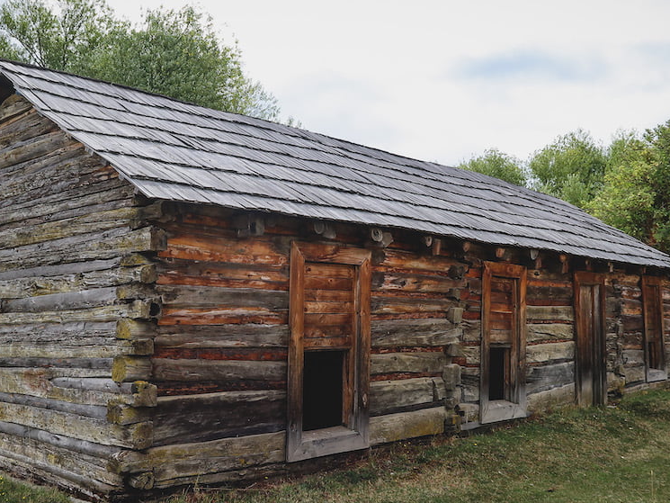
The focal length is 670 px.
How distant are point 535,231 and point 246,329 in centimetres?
725

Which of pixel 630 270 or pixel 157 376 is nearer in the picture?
pixel 157 376

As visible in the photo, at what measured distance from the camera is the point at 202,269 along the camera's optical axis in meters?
6.84

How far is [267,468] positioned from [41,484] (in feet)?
8.09

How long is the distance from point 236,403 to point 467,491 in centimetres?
288

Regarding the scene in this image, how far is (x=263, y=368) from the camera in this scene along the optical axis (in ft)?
23.9

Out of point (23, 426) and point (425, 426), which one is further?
point (425, 426)

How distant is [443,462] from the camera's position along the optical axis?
28.4 ft

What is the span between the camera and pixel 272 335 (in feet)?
24.2

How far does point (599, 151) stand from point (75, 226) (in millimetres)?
48005

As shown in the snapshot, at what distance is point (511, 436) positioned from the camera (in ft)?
34.0

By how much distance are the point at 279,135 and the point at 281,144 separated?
2.35 ft

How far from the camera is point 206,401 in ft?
22.1

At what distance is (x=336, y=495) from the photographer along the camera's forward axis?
279 inches

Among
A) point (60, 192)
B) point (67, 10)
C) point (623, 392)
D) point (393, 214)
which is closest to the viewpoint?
point (60, 192)

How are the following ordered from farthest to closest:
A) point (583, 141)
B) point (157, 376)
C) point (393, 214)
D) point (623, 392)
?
point (583, 141) > point (623, 392) > point (393, 214) > point (157, 376)

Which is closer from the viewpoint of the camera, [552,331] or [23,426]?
[23,426]

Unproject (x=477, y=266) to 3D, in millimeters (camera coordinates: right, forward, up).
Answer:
(2209, 10637, -240)

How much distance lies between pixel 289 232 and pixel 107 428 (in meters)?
2.90

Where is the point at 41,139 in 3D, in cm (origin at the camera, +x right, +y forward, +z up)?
(-359, 796, 137)

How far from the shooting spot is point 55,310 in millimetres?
7229

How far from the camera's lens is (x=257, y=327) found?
7.27 m

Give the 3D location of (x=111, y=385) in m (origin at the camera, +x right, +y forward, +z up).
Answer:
(-2.17, 6.34, -1.30)
